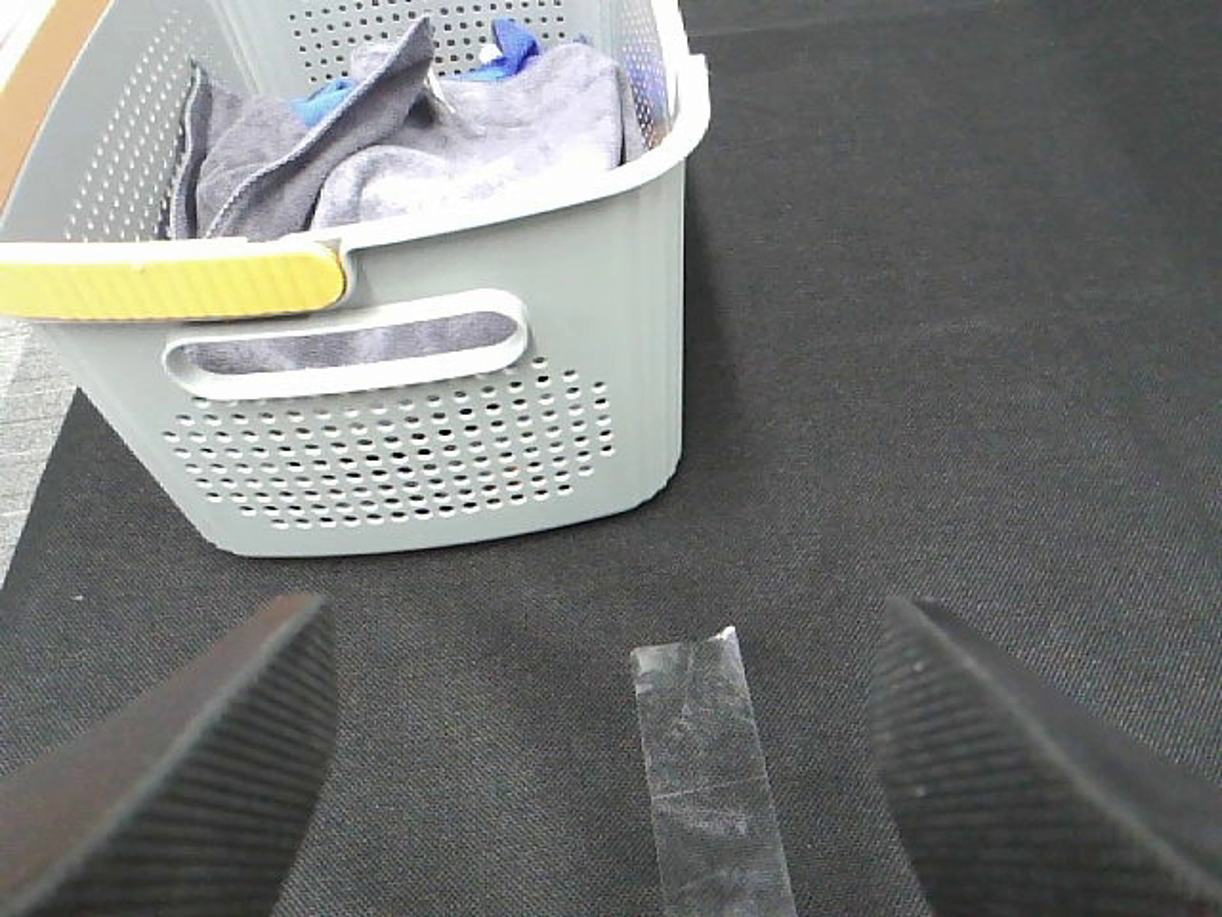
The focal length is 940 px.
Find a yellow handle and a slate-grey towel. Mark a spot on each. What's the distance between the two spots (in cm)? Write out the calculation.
Yellow handle: at (174, 285), depth ≈ 28.6 cm
Slate-grey towel: at (461, 144), depth ≈ 49.0 cm
Difference in the image plane ≈ 11.5 cm
Depth difference = 49.0 - 28.6 = 20.4 cm
Distance = sqrt(difference in the image plane^2 + depth difference^2) = sqrt(11.5^2 + 20.4^2) = 23.4 cm
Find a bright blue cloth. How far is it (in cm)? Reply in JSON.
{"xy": [512, 42], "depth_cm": 58.1}
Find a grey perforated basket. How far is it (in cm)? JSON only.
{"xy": [422, 423], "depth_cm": 35.9}
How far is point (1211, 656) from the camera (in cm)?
37.3
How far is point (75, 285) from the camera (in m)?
0.289
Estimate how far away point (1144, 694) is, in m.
0.366
